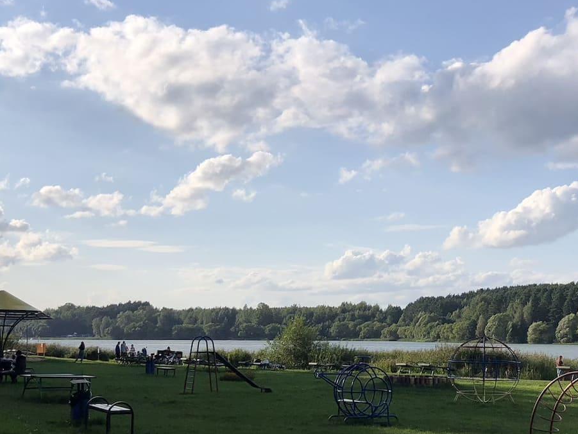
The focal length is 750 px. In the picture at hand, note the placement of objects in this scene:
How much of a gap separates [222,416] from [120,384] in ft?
28.5

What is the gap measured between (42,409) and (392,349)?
32.3 m

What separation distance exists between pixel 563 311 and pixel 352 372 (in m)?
62.1

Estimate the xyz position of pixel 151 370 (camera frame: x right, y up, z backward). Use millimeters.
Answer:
(-5442, -6127, -29922)

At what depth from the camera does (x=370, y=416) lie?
15178 millimetres

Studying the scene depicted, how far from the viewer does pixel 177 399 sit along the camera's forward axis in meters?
18.7

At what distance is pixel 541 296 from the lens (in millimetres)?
77478

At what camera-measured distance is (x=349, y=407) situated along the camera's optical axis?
15.8m

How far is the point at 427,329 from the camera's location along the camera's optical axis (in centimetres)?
7766

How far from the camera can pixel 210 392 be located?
829 inches

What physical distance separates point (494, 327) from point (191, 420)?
57283mm

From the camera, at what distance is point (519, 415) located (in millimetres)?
16518

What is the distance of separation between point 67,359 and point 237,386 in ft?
71.2

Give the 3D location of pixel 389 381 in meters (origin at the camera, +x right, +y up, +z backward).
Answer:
(2.95, -4.82, -21.62)

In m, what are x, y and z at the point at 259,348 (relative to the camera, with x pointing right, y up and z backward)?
(-1.71, -7.75, -43.94)

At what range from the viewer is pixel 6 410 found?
14.7 meters

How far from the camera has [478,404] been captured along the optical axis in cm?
1938
